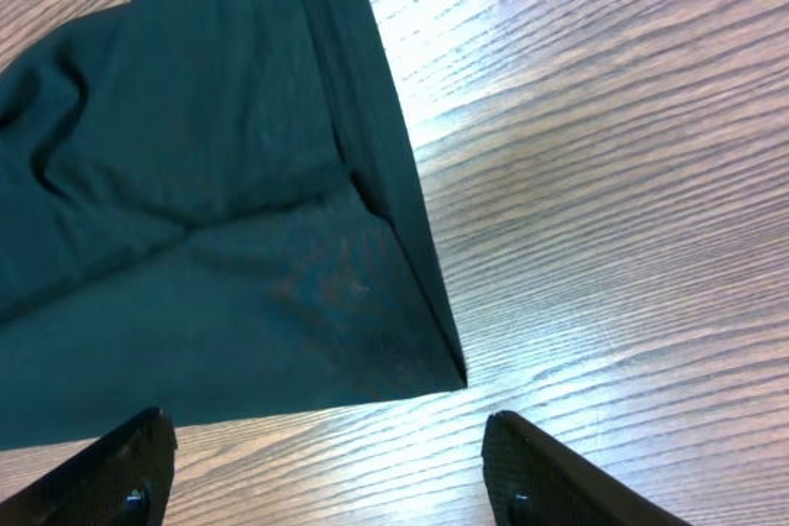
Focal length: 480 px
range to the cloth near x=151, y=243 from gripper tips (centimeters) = 25.5
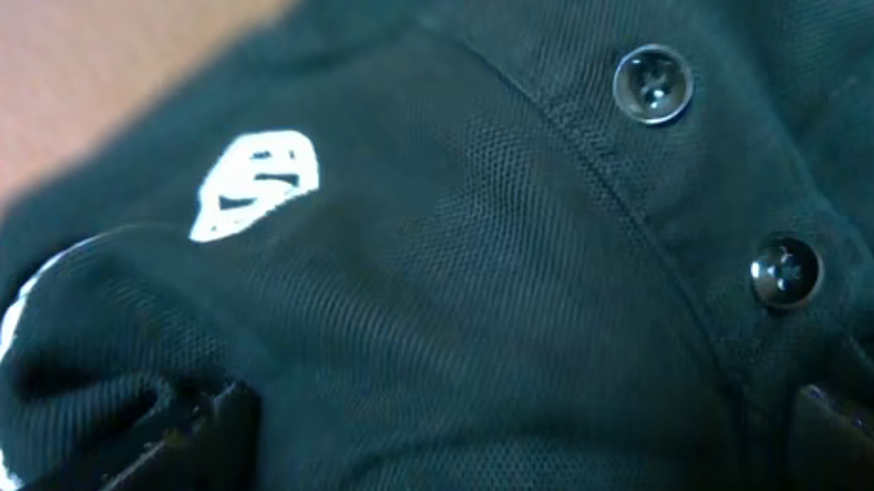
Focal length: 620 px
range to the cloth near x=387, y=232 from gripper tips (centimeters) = 3.5
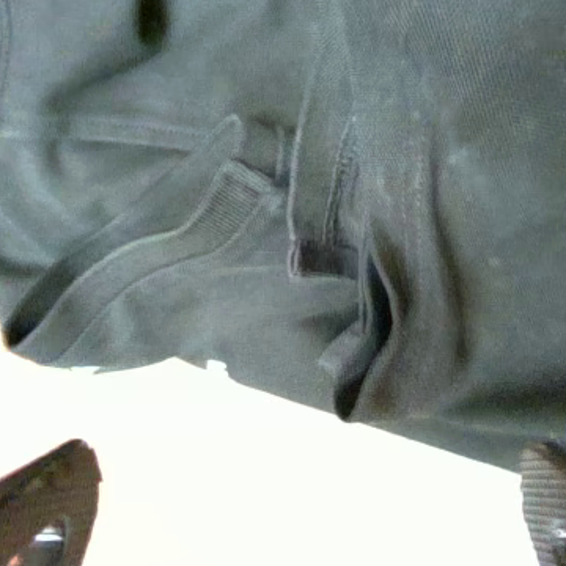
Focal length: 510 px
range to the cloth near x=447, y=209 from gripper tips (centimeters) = 8.4
